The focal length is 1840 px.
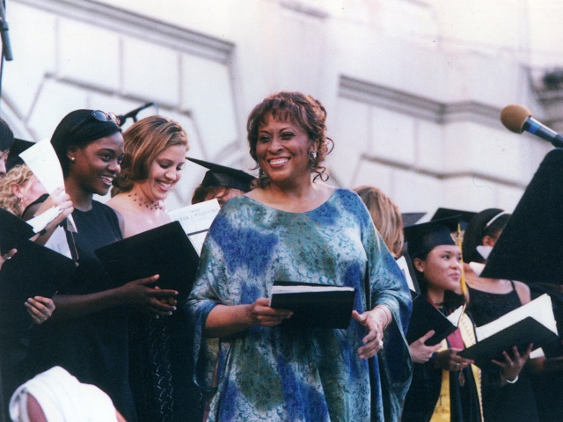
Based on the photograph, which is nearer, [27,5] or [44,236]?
[44,236]

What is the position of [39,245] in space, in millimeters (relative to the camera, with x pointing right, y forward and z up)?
(-839, 6354, -120)

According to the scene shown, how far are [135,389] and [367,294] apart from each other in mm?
1353

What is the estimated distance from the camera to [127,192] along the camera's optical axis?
8.08 meters

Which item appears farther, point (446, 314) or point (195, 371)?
point (446, 314)

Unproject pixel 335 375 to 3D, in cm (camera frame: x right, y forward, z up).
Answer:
(18, 618, -56)

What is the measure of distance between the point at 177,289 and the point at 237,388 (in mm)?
946

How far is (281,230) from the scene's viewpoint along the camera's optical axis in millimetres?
6290

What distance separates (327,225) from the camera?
6381 millimetres

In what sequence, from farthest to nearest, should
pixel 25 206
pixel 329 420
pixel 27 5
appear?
pixel 27 5 > pixel 25 206 > pixel 329 420

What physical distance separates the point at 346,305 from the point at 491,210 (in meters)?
5.05

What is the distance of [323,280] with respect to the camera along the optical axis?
6.18 metres

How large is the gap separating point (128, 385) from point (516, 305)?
3.38 meters

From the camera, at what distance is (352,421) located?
6179 millimetres

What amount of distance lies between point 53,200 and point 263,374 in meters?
1.02

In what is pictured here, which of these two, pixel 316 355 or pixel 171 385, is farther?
pixel 171 385

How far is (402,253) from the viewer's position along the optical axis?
28.2 feet

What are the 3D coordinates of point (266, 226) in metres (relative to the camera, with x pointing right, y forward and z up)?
(-0.05, 6.32, -0.05)

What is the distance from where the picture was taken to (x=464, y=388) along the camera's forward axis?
907 centimetres

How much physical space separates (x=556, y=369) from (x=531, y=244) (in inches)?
176

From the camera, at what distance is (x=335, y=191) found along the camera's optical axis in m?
6.66

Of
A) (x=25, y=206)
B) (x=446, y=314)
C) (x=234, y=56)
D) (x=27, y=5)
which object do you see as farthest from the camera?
(x=234, y=56)

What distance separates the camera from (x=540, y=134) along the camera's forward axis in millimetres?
5974
